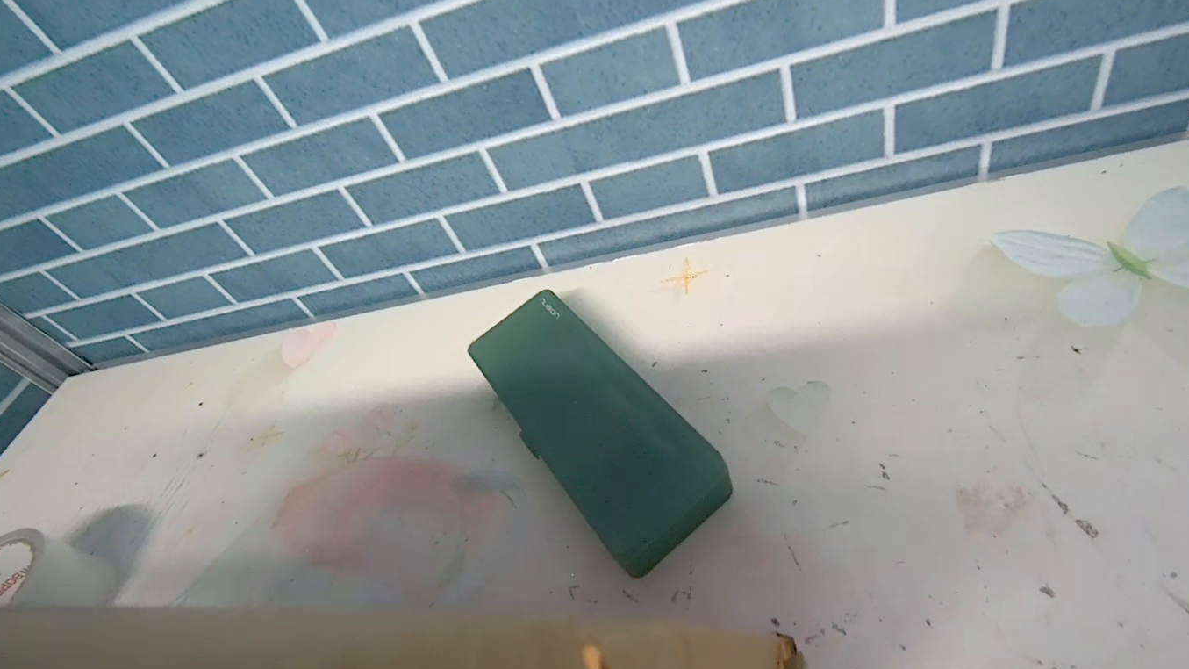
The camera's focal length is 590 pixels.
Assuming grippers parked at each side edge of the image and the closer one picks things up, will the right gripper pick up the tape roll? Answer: no
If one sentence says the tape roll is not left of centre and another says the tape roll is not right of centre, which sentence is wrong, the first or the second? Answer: the first
